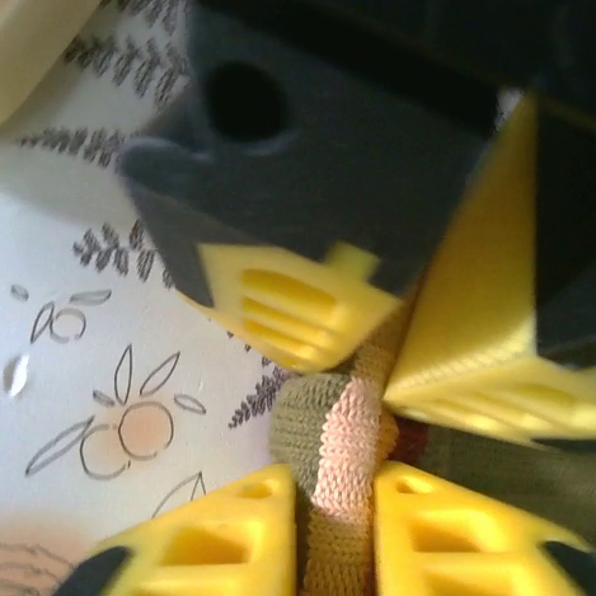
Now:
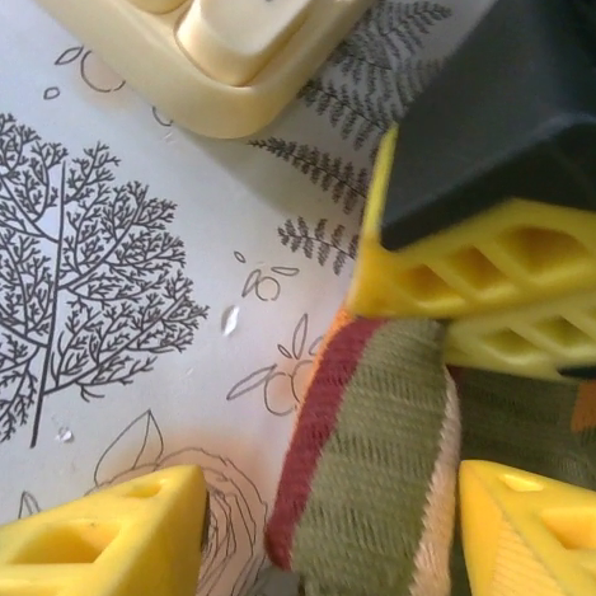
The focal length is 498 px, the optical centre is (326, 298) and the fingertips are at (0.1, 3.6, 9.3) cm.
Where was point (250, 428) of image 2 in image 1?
[65, 503]
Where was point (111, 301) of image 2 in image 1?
out of view
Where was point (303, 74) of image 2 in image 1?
[40, 39]
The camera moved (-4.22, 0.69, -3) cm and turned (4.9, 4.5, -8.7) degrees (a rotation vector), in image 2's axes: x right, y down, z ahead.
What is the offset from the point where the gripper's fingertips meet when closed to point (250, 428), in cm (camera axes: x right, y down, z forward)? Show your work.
Match in image 1: (65, 503)
Lens distortion: small
With the camera's turn undone = (65, 503) rotated by (-4.9, -4.5, 8.7) degrees = (-33, 517)
Shift in x = -33 - 250 = -283 px
Pixels from centre = -33 - 326 = -359 px
Depth = (focal length × move right - pixels from centre × move ahead) / shift = (498 × (-4.22) - (-359) × (-3)) / (-283) = (-2101.56 - 1077) / (-283) = -3178.56 / (-283) = 11.2 cm
Right of the camera = (x - centre x) × depth / focal length = (250 - 326) × 11.2 / 498 = -1.7 cm
Down from the camera = (y - centre y) × depth / focal length = (428 - 298) × 11.2 / 498 = 2.9 cm
From the fingertips = (right, down, depth) - fingertips = (-1.7, 2.9, 11.2) - (0.1, 3.6, 9.3) = (-1.8, -0.7, 1.9) cm
Between the fingers? no
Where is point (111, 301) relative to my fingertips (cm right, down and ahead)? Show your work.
Match in image 1: out of view, so can't triangulate
Depth by eye ≈ 9.9 cm
Right of the camera = (x - centre x) × depth / focal length = (111 - 326) × 9.9 / 498 = -4.3 cm
Down from the camera = (y - centre y) × depth / focal length = (301 - 298) × 9.9 / 498 = 0.1 cm
From the fingertips = (right, down, depth) - fingertips = (-4.3, 0.1, 9.9) - (0.1, 3.6, 9.3) = (-4.4, -3.5, 0.6) cm
Between the fingers? no
